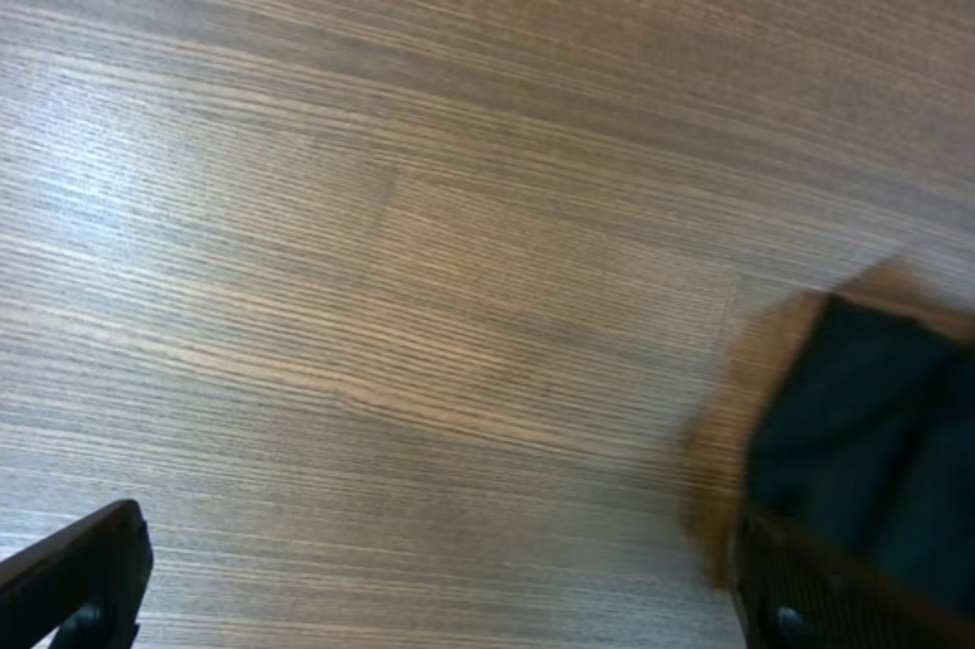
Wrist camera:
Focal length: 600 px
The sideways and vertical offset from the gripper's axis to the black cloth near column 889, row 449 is 219mm to the right and 112mm down.
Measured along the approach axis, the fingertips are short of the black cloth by 162mm.
